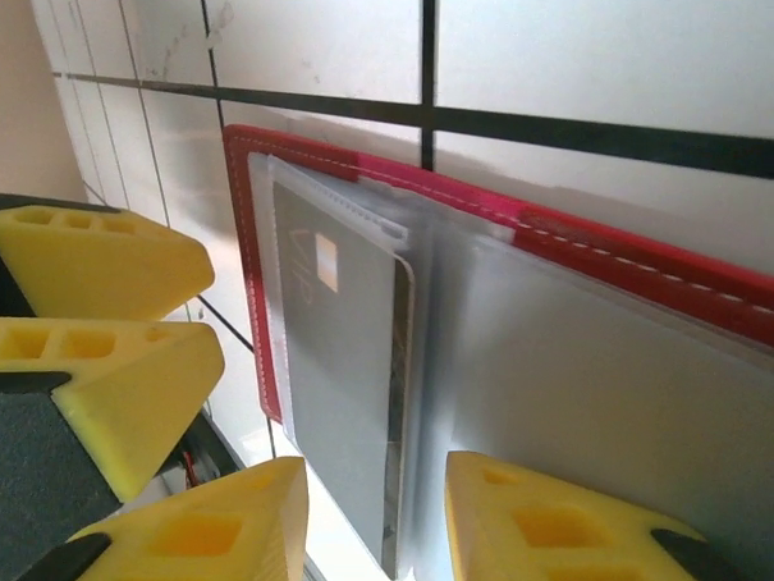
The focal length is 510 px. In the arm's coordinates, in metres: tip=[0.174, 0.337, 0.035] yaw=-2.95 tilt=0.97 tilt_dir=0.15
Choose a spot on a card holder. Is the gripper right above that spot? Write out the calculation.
Card holder: pixel (592, 355)
Where the gripper would land: (447, 441)
Gap right in the image ≈ 0.026 m
Gap up in the image ≈ 0.032 m
Image right, in the arm's axes = (cos(yaw), sin(yaw)) = (cos(-2.95), sin(-2.95)) = (-0.982, -0.190)
Image up, in the arm's axes = (-sin(yaw), cos(yaw)) = (0.190, -0.982)
Move = gap right × image right + gap up × image up = 0.026 × (-0.982, -0.190) + 0.032 × (0.190, -0.982) = (-0.019, -0.036) m
Target = tip + move = (0.174, 0.337) + (-0.019, -0.036) = (0.155, 0.301) m
Distance to move = √((-0.019)² + (-0.036)²) = 0.041 m
Lined up (within 0.02 m)? 0.041 ≥ 0.02, so no
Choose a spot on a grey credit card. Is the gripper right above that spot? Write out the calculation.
Grey credit card: pixel (346, 287)
Where the gripper would land: (447, 441)
Gap right in the image ≈ -0.023 m
Gap up in the image ≈ 0.027 m
Image right, in the arm's axes = (cos(yaw), sin(yaw)) = (cos(-2.95), sin(-2.95)) = (-0.982, -0.190)
Image up, in the arm's axes = (-sin(yaw), cos(yaw)) = (0.190, -0.982)
Move = gap right × image right + gap up × image up = -0.023 × (-0.982, -0.190) + 0.027 × (0.190, -0.982) = (0.028, -0.022) m
Target = tip + move = (0.174, 0.337) + (0.028, -0.022) = (0.202, 0.315) m
Distance to move = √(0.028² + (-0.022)²) = 0.036 m
Lined up (within 0.02 m)? 0.036 ≥ 0.02, so no
